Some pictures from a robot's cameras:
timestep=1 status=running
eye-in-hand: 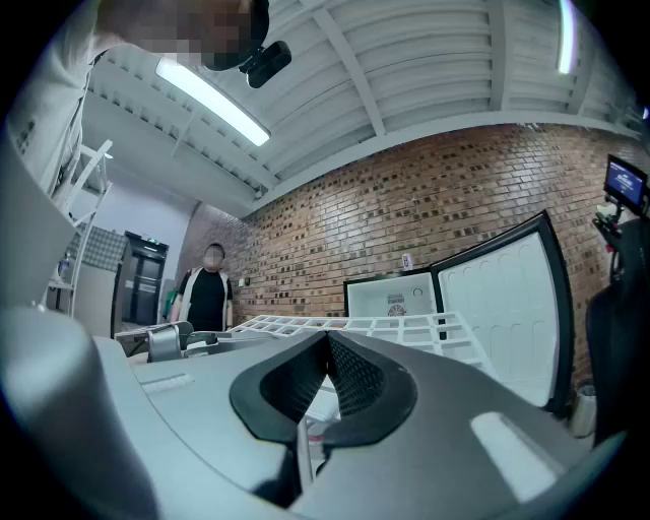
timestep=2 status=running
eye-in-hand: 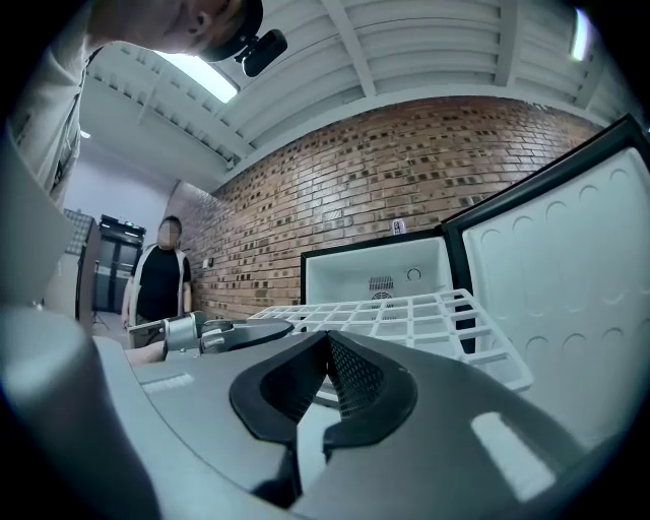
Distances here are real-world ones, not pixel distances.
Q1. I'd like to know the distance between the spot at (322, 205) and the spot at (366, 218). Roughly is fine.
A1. 1 ft

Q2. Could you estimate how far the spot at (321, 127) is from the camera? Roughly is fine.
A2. 4 ft

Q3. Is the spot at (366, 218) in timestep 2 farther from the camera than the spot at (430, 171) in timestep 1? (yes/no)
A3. No

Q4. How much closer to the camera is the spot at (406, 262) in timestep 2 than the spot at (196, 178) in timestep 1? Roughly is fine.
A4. 3 ft

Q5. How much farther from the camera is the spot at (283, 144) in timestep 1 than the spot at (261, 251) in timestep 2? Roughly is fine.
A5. 2 ft

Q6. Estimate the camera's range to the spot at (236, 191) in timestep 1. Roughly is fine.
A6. 7 ft

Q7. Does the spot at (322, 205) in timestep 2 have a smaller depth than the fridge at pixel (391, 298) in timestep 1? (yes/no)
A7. No

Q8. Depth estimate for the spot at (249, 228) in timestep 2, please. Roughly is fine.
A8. 4 ft

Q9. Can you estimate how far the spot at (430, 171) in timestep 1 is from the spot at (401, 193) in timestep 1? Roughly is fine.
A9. 1 ft

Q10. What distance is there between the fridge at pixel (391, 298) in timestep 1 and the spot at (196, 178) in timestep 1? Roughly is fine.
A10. 8 ft

